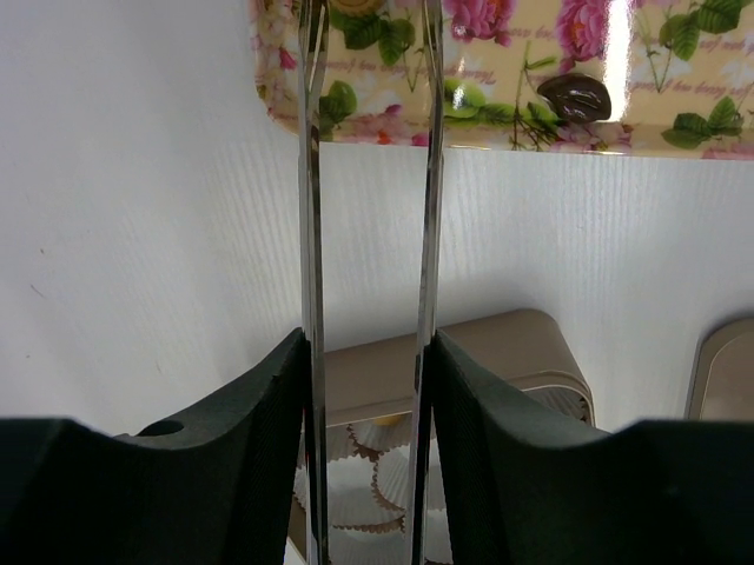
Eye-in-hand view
**Relative to the gripper, how far over to the left or right is the floral tray at [672, 59]? Roughly is fine.**
13cm right or so.

